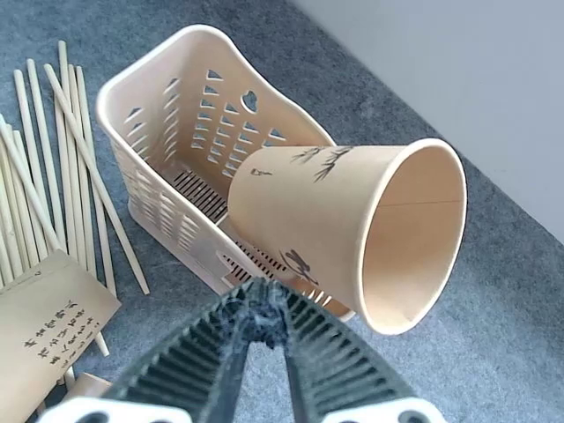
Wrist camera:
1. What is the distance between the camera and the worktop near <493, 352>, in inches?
15.0 inches
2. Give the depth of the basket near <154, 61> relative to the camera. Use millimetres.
181 millimetres
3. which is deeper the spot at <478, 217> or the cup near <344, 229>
The spot at <478, 217>
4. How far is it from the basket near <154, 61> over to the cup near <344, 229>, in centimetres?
12.0 centimetres
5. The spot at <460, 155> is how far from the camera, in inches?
16.9 inches
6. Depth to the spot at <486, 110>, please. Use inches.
14.7 inches
